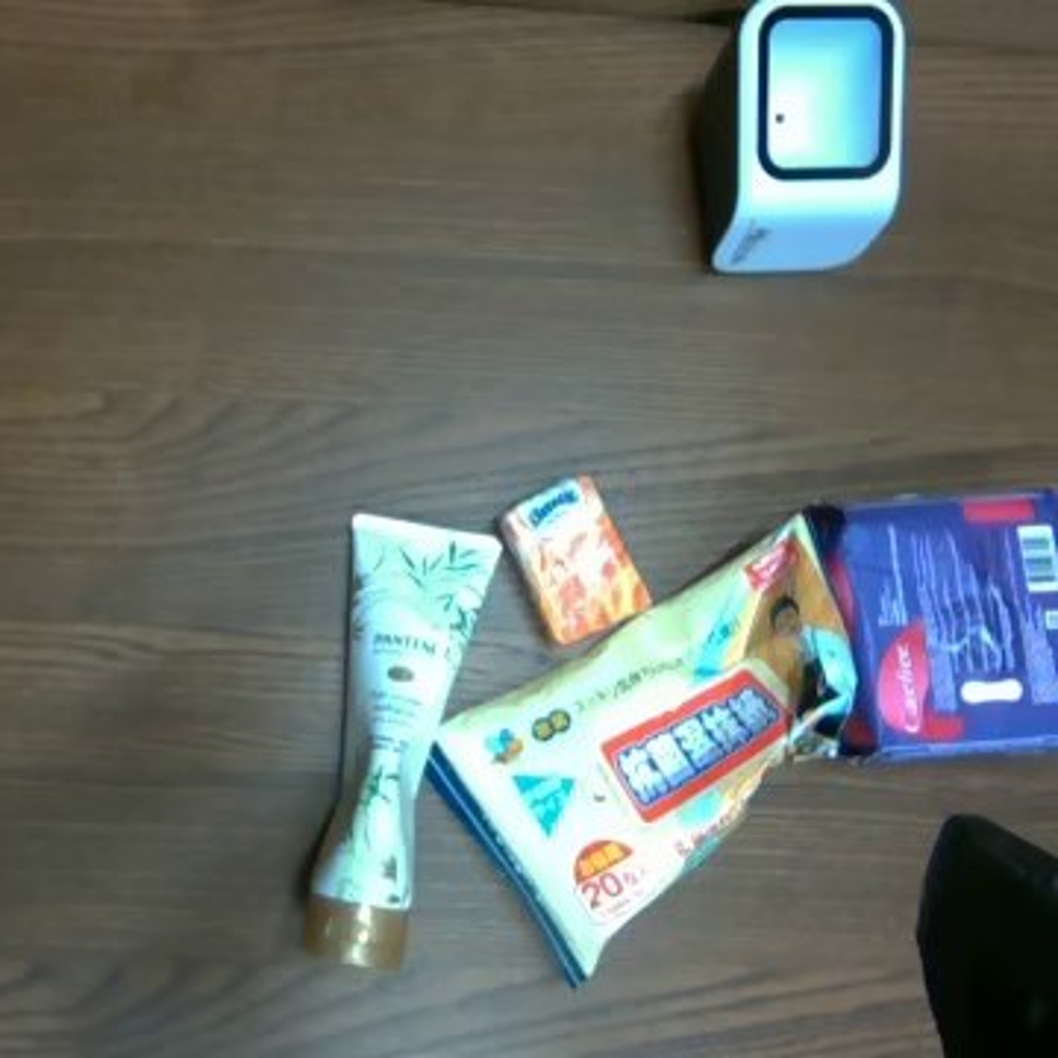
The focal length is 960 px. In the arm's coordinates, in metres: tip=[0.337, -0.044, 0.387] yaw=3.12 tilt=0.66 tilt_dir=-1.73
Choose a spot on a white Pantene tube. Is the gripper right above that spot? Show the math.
White Pantene tube: at (421, 568)
Spot straight below the gripper: (316, 755)
Offset right in the picture ≈ 0.050 m
Offset up in the picture ≈ 0.093 m
Picture right, in the arm's axes = (cos(yaw), sin(yaw)) = (cos(3.12), sin(3.12)) = (-1.000, 0.022)
Picture up, in the arm's axes = (-sin(yaw), cos(yaw)) = (-0.022, -1.000)
Move = offset right × picture right + offset up × picture up = 0.050 × (-1.000, 0.022) + 0.093 × (-0.022, -1.000) = (-0.052, -0.092) m
Goal = tip + move = (0.337, -0.044) + (-0.052, -0.092) = (0.285, -0.136) m
Length of the move = √((-0.052)² + (-0.092)²) = 0.106 m
Lined up (within 0.02 m)? 0.106 ≥ 0.02, so no
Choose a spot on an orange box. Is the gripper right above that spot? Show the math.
Orange box: at (559, 530)
Spot straight below the gripper: (316, 755)
Offset right in the picture ≈ 0.120 m
Offset up in the picture ≈ 0.113 m
Picture right, in the arm's axes = (cos(yaw), sin(yaw)) = (cos(3.12), sin(3.12)) = (-1.000, 0.022)
Picture up, in the arm's axes = (-sin(yaw), cos(yaw)) = (-0.022, -1.000)
Move = offset right × picture right + offset up × picture up = 0.120 × (-1.000, 0.022) + 0.113 × (-0.022, -1.000) = (-0.122, -0.110) m
Goal = tip + move = (0.337, -0.044) + (-0.122, -0.110) = (0.215, -0.154) m
Length of the move = √((-0.122)² + (-0.110)²) = 0.164 m
Lined up (within 0.02 m)? 0.164 ≥ 0.02, so no
